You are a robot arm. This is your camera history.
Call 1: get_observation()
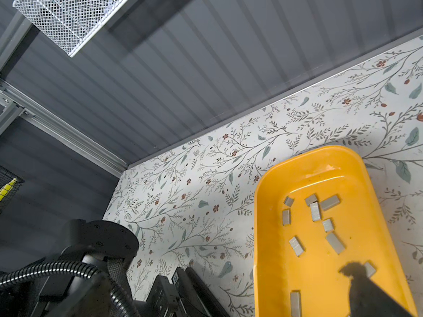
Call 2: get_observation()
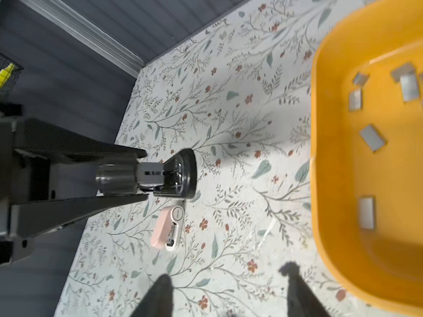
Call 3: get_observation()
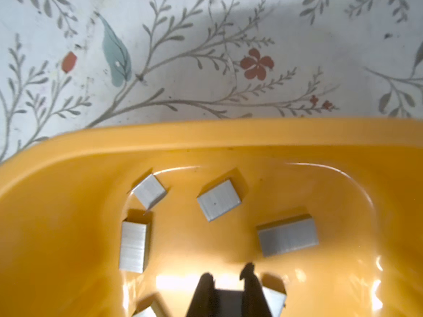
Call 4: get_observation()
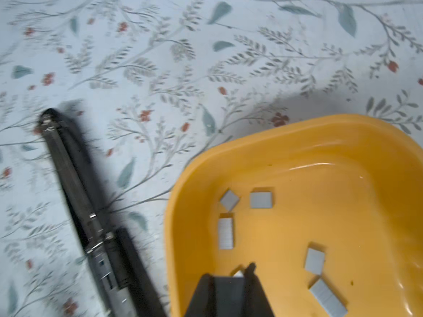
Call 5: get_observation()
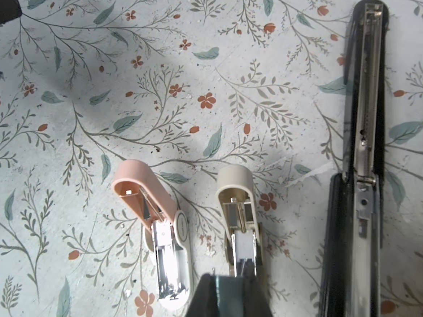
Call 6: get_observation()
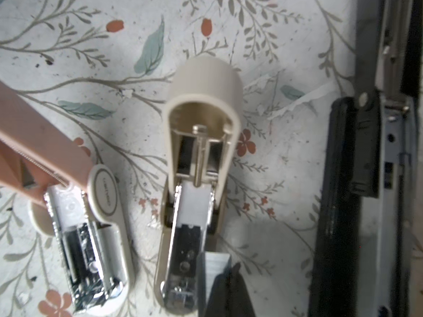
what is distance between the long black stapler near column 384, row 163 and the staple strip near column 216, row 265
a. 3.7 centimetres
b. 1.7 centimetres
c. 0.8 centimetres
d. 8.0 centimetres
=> d.
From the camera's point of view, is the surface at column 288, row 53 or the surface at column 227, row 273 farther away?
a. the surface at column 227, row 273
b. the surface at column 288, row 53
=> b.
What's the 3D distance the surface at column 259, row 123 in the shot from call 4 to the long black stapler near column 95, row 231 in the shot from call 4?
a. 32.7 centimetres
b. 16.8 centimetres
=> b.
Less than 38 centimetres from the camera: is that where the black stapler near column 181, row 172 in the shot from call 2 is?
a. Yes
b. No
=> a.
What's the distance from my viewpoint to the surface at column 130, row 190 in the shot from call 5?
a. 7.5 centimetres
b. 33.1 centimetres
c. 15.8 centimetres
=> c.
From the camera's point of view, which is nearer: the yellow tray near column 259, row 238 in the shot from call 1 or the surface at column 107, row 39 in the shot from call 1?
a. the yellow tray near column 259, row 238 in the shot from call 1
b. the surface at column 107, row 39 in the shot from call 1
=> a.
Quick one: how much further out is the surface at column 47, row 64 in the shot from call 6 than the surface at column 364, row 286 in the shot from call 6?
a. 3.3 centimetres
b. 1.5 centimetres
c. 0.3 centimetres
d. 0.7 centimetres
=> a.
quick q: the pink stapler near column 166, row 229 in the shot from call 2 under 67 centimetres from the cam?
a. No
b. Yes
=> b.
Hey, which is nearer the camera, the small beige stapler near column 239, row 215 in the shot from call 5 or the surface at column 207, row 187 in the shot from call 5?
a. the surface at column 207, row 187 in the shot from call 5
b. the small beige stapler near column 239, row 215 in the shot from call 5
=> b.
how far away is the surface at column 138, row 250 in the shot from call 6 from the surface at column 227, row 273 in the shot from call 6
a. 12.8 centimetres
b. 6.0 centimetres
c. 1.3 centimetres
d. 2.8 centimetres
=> b.
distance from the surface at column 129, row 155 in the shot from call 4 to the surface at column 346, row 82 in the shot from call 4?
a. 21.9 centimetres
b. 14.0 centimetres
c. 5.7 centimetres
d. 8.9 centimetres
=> a.
